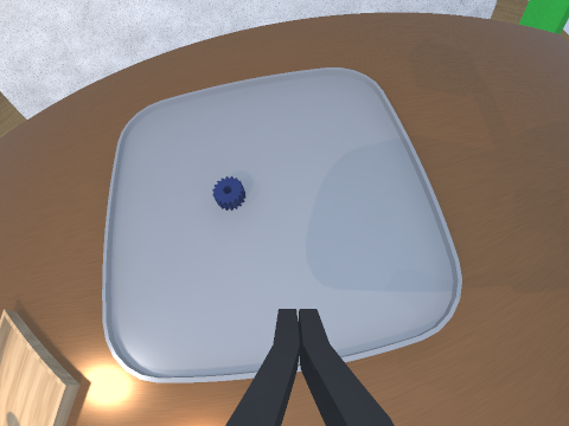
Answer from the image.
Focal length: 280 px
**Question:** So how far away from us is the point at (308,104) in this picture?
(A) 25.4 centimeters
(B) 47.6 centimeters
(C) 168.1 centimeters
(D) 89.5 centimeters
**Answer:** (A)

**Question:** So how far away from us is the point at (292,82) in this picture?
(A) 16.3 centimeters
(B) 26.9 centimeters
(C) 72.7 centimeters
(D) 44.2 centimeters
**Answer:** (B)

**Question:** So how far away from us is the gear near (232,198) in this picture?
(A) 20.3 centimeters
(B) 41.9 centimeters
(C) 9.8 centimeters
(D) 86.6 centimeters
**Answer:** (A)

